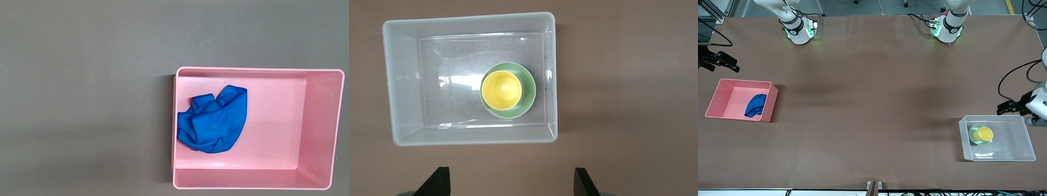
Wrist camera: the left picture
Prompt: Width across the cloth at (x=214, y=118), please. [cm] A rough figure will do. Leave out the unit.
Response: 15

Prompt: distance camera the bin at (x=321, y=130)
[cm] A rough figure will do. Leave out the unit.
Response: 56

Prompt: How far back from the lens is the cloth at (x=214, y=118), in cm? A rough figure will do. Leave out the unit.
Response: 58

